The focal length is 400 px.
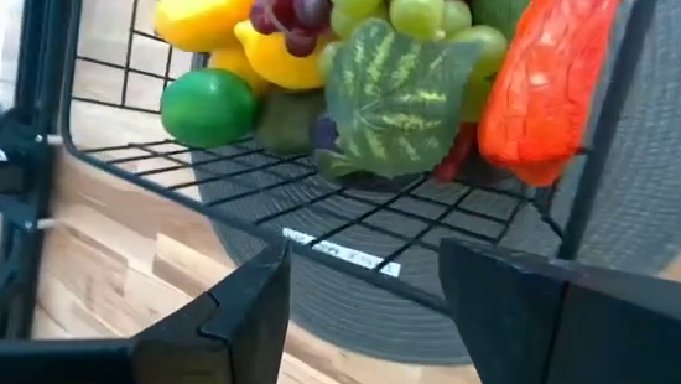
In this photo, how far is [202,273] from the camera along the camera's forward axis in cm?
36.7

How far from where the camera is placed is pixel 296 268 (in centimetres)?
31.5

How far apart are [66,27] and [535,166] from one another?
0.558 meters

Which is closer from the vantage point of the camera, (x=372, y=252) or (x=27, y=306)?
(x=372, y=252)

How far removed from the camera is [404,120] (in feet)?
0.449

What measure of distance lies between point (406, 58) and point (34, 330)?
63.6 cm

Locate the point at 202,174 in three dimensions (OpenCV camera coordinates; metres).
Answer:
(-0.127, -0.017, 0.365)

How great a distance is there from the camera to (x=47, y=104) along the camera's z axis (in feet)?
1.568

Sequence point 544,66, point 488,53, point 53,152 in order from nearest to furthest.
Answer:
point 544,66 < point 488,53 < point 53,152

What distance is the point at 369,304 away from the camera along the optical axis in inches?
11.23

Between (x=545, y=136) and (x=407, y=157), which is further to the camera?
(x=407, y=157)

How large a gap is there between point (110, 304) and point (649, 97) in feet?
1.663

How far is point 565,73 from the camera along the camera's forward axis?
119 mm

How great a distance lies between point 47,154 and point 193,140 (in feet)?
1.142

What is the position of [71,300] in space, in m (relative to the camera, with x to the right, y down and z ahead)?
(-0.331, 0.133, 0.481)

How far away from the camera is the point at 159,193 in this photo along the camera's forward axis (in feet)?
0.659

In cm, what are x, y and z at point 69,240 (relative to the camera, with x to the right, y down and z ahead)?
(-33.3, 6.0, 48.1)

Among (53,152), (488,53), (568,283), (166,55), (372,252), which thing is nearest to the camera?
(568,283)

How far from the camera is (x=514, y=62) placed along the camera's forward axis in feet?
0.412

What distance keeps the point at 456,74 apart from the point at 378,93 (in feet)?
0.085

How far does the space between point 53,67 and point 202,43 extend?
341 mm

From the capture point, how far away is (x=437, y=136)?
14.1 centimetres

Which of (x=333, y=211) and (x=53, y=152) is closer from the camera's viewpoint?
(x=333, y=211)
